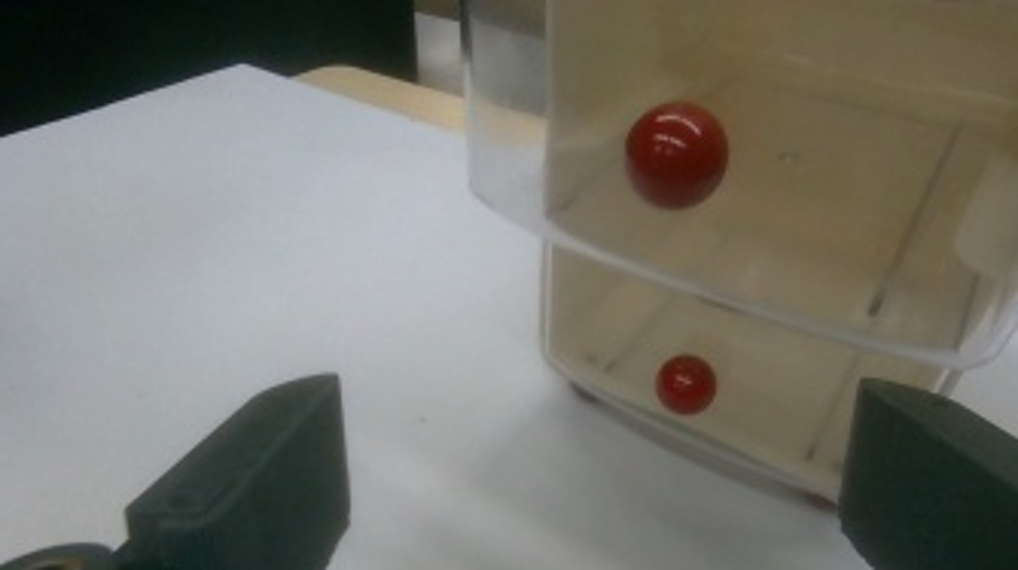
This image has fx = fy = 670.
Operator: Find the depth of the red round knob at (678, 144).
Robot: About 10.6 centimetres.
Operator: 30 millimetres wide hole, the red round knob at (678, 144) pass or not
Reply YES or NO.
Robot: YES
